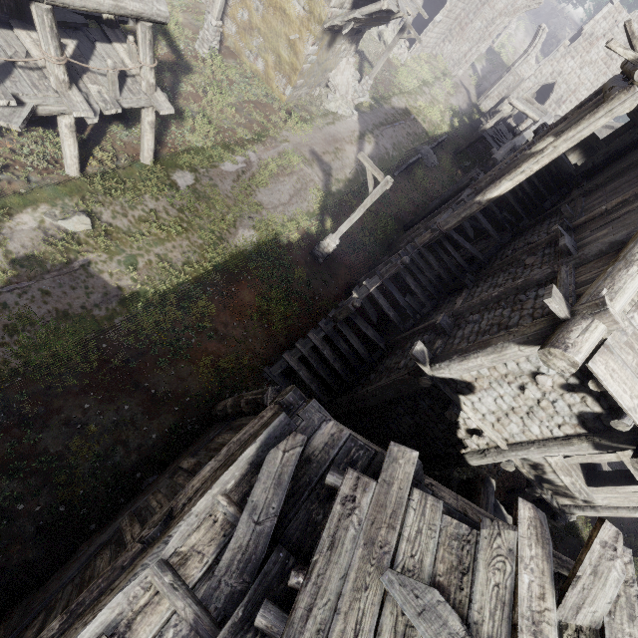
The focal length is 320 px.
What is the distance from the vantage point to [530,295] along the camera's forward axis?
7281mm

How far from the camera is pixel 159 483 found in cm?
612

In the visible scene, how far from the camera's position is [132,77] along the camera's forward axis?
995cm

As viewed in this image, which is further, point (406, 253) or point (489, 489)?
point (406, 253)

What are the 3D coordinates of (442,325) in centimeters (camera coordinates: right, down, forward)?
(324, 17, 840)

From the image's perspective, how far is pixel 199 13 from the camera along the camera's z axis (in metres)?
17.5

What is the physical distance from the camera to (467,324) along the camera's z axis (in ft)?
27.1

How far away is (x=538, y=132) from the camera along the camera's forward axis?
11844mm

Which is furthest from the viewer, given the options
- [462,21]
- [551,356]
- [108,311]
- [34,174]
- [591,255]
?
[462,21]

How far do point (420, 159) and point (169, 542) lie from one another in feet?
83.6

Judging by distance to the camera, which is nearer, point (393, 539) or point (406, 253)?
point (393, 539)

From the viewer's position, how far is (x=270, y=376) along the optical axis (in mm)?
10820

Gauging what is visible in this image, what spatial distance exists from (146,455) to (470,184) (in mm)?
15621

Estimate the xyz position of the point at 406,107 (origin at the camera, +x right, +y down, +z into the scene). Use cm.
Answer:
(682, -1657, 2495)

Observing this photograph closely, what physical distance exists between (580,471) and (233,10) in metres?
23.6

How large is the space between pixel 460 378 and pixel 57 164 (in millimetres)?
13649

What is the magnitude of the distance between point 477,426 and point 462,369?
72.0 inches

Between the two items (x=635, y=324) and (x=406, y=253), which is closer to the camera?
(x=635, y=324)

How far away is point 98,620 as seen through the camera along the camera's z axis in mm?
3158

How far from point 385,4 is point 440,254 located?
11638 mm

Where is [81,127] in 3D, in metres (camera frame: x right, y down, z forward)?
(-8.52, -6.88, 11.43)

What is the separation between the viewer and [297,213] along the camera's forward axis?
15.0m

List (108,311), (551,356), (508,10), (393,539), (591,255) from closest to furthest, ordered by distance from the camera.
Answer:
(393,539) < (551,356) < (591,255) < (108,311) < (508,10)
